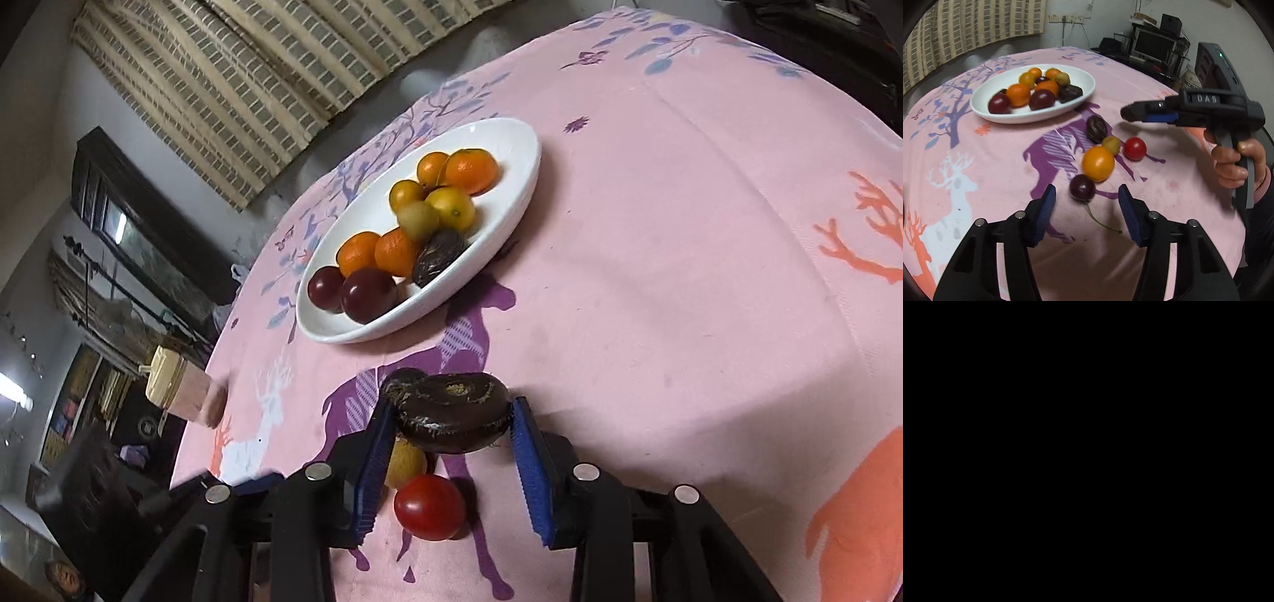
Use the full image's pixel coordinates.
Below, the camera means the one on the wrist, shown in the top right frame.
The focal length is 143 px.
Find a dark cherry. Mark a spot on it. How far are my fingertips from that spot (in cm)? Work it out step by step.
Where the fingertips would meet: at (1086, 189), depth ≈ 13.1 cm
Dark cherry: at (1082, 188), depth ≈ 12.2 cm
Ahead = object depth - fingertip depth = 12.2 - 13.1 = -0.9 cm
Right of the fingertips ≈ -0.3 cm
Down from the fingertips ≈ -0.3 cm
Total distance = √(ahead² + right² + down²) = √((-0.9)² + (-0.3)² + (-0.3)²) = 1.0 cm
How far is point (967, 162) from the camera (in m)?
0.145
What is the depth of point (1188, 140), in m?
0.218
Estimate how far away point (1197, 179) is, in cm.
16.2
